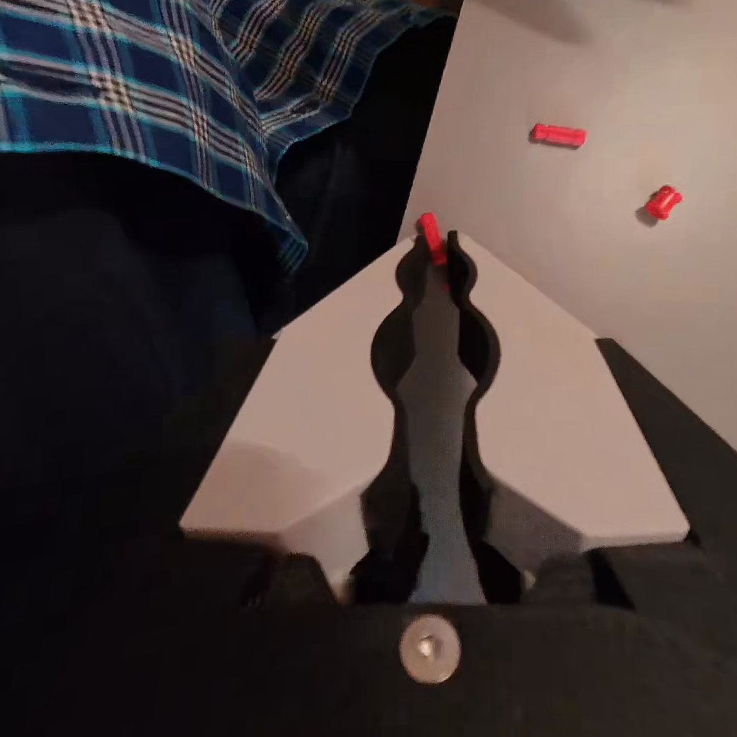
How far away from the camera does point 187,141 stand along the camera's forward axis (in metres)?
0.121

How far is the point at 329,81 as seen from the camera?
21.1 cm

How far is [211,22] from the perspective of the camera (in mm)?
155

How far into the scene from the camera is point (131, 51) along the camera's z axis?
113 mm

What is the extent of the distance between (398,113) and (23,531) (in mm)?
185

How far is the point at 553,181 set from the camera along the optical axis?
0.474ft

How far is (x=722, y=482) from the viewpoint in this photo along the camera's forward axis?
67 mm

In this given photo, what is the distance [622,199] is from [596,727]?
0.137 meters

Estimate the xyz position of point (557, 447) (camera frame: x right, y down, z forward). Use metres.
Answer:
(0.028, 0.010, 0.074)

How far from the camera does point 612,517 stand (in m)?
0.065

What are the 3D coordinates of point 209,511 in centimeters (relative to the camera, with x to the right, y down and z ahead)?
(-1.9, 1.7, 7.2)

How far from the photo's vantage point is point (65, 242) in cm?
11.7

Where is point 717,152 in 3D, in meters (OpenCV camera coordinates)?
(0.106, -0.066, 0.137)

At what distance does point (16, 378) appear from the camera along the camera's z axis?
11.2 centimetres

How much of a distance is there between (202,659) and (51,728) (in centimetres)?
1.3
